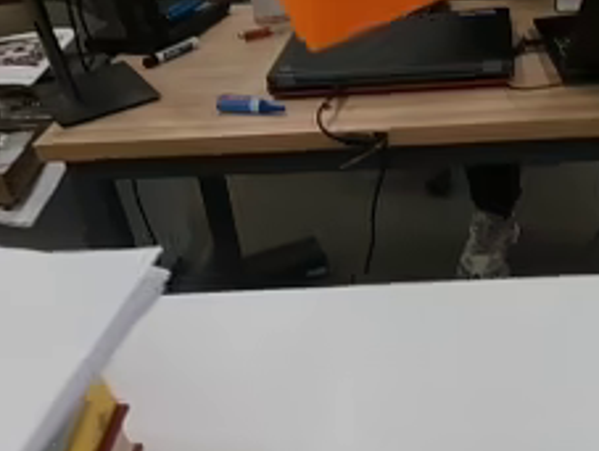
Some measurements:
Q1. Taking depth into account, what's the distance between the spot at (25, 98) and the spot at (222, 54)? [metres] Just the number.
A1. 0.54

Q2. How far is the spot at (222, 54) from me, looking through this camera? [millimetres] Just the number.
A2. 1377

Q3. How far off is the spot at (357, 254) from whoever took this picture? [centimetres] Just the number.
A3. 206

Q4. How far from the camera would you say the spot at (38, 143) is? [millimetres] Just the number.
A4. 1187

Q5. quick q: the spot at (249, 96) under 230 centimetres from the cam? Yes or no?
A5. Yes

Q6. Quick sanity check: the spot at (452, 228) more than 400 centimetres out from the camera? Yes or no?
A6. No

